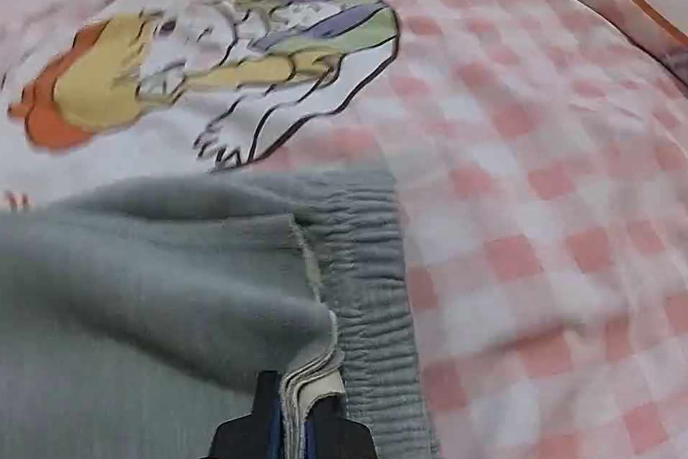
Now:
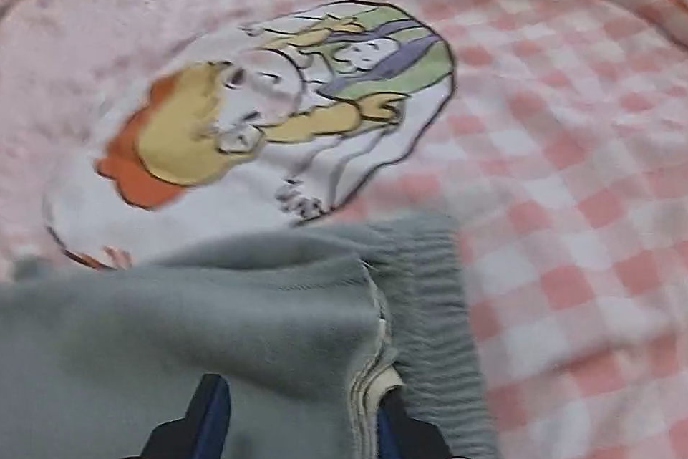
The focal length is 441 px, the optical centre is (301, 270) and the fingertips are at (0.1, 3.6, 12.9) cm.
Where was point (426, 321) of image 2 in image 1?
[361, 292]
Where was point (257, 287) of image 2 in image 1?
[174, 245]
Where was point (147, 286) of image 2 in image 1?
[48, 234]
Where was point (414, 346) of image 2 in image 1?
[347, 320]
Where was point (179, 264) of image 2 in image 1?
[81, 208]
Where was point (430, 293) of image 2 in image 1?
[367, 261]
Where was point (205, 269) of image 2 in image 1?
[112, 218]
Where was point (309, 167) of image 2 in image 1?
[231, 115]
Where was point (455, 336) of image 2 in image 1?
[392, 311]
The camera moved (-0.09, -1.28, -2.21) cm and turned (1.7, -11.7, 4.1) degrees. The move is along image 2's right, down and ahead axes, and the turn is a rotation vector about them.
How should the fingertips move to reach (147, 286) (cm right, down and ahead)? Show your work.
In image 1: (48, 234)
Lens distortion: too large to triangulate
Estimated depth ≈ 18.5 cm
Right of the camera ≈ -6.7 cm
Down from the camera ≈ 0.7 cm
Offset = (right, down, depth) − fingertips = (-6.7, 0.7, 18.5) − (0.1, 3.6, 12.9) = (-6.8, -2.9, 5.6) cm
Between the fingers? no
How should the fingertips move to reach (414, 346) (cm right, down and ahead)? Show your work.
In image 1: (347, 320)
Lens distortion: too large to triangulate
Estimated depth ≈ 13.4 cm
Right of the camera ≈ 3.6 cm
Down from the camera ≈ 2.4 cm
Offset = (right, down, depth) − fingertips = (3.6, 2.4, 13.4) − (0.1, 3.6, 12.9) = (3.5, -1.2, 0.5) cm
Between the fingers? maybe
